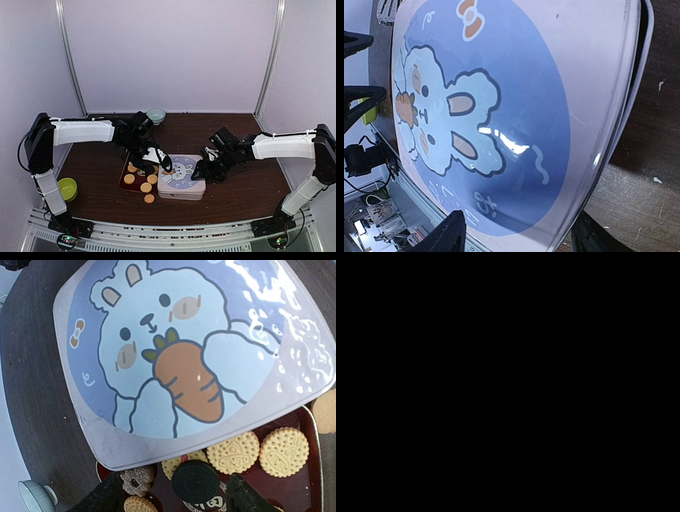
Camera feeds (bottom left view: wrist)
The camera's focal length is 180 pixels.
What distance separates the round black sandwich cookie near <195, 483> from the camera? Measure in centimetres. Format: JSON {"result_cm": 14.6}
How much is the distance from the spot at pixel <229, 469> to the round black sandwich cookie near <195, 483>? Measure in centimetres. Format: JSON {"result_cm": 3.4}
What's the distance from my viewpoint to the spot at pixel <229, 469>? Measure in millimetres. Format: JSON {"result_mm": 144}
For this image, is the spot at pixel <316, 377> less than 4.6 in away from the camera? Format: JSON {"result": true}
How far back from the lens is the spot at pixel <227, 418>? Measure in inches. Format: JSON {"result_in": 3.8}
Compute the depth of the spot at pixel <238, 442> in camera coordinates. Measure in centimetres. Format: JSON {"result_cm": 14.0}
